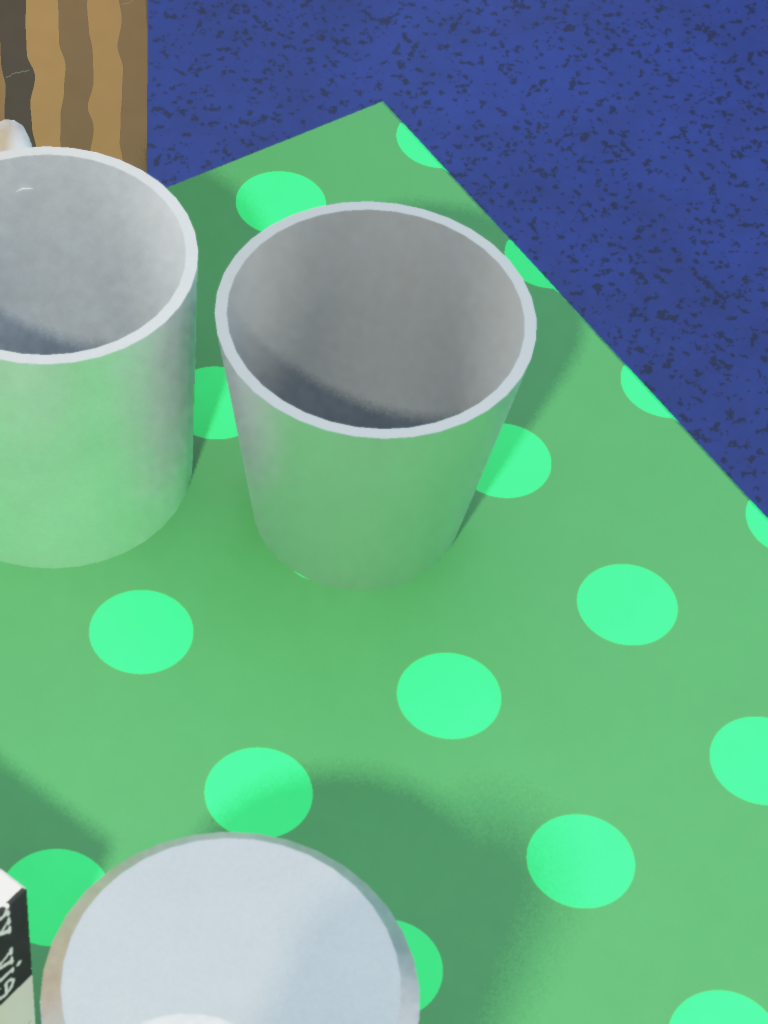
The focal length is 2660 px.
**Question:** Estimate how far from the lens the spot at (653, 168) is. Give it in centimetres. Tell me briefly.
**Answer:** 210.3 cm or so.

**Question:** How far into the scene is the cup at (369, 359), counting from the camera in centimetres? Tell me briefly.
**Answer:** The depth is 73.3 cm.

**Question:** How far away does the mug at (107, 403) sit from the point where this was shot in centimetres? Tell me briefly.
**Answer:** 66.9 cm, roughly.

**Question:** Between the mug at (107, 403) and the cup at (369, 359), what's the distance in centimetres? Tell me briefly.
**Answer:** About 9.2 cm.

